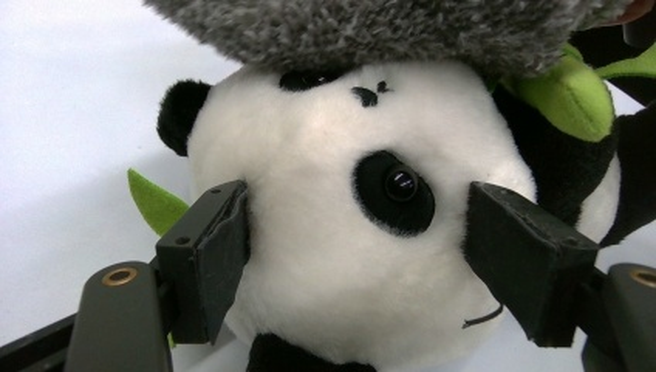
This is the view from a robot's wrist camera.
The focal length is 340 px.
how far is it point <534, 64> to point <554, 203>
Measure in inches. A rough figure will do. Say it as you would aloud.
two inches
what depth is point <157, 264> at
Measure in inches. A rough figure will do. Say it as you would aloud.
three inches
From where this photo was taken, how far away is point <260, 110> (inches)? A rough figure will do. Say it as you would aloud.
four inches
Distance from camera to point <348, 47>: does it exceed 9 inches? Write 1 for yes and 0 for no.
0
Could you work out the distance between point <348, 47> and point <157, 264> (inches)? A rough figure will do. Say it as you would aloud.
three inches
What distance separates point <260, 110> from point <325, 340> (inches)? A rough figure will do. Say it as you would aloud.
three inches
